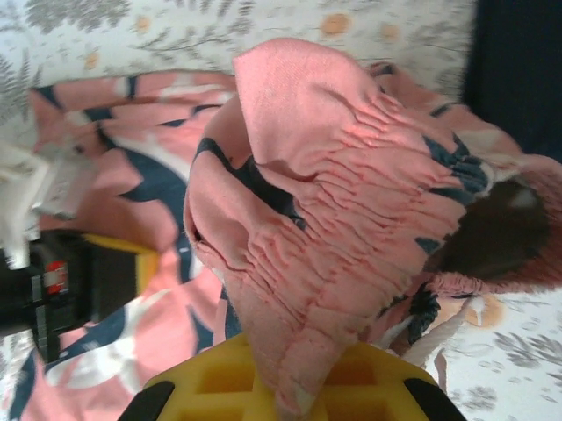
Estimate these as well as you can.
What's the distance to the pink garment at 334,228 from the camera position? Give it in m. 0.072 m
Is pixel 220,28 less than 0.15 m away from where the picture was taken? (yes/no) no
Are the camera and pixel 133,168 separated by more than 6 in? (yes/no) yes
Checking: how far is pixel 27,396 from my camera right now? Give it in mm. 291 mm
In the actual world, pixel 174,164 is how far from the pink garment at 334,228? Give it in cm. 24.2 cm
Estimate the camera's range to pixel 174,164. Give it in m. 0.287 m
